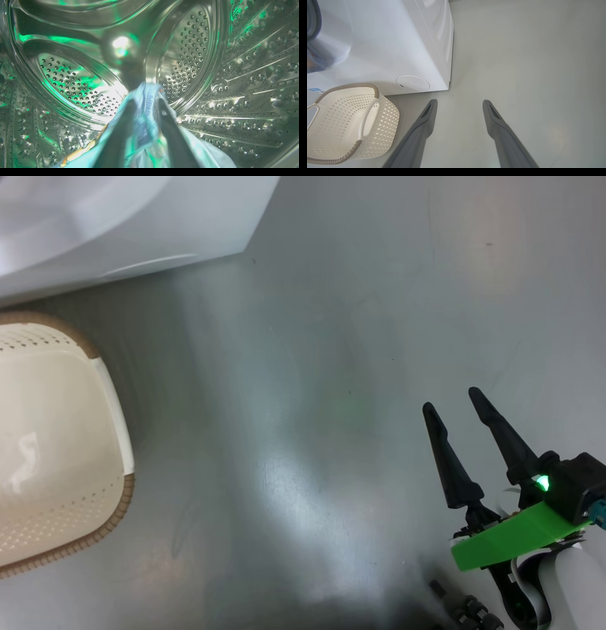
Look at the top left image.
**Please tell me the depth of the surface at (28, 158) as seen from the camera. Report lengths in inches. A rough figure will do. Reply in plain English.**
The distance between the lens and the surface at (28, 158) is 8 in.

